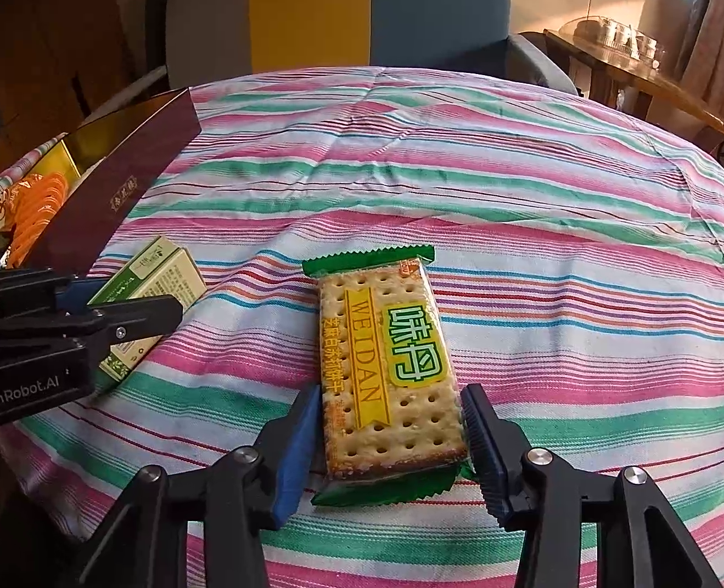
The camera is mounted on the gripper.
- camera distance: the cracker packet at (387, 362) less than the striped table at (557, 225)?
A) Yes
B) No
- A
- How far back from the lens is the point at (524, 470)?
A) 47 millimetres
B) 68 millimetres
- B
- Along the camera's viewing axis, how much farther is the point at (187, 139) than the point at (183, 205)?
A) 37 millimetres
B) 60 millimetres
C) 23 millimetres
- B
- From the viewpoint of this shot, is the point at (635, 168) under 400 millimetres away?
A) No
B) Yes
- B
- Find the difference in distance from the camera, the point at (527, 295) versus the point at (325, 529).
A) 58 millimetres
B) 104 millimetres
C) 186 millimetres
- A
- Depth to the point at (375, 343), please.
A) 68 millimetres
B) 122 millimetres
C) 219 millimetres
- B
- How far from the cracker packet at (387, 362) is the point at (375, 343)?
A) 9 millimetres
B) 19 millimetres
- A
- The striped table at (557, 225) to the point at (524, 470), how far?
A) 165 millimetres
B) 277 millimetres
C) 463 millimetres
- A
